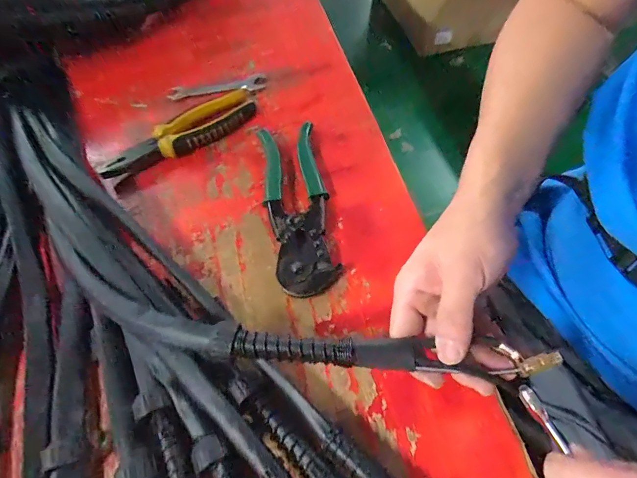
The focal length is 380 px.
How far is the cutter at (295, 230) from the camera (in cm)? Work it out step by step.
Edges: (267, 129), (301, 298)
True span across the view ≈ 18.4 cm
Apparent span = sqrt((301 - 267)^2 + (298 - 129)^2) = 172 px
Depth = focal length * true span / apparent span = 380 * 18.4 / 172 = 40.7 cm
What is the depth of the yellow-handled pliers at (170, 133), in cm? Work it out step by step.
Edges: (98, 171), (255, 102)
True span across the view ≈ 21.6 cm
Apparent span = sqrt((255 - 98)^2 + (171 - 102)^2) = 171 px
Depth = focal length * true span / apparent span = 380 * 21.6 / 171 = 48.0 cm
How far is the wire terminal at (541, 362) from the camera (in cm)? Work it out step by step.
Edges: (519, 371), (562, 356)
True span across the view ≈ 3.2 cm
Apparent span = sqrt((562 - 519)^2 + (371 - 356)^2) = 46 px
Depth = focal length * true span / apparent span = 380 * 3.2 / 46 = 26.4 cm
